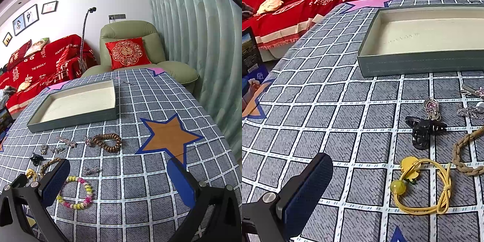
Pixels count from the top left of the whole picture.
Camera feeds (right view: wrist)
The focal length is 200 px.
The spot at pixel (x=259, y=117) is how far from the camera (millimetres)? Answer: Roughly 286 mm from the viewpoint.
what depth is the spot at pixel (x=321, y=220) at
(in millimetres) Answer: That's 166 mm.
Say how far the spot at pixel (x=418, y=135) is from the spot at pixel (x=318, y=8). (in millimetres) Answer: My estimate is 1130 mm.
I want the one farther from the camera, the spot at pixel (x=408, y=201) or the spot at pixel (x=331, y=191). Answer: Farther: the spot at pixel (x=331, y=191)
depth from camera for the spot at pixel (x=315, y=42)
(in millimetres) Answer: I'd estimate 421 mm.
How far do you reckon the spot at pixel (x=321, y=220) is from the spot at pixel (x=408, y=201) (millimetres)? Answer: 80 mm or so.
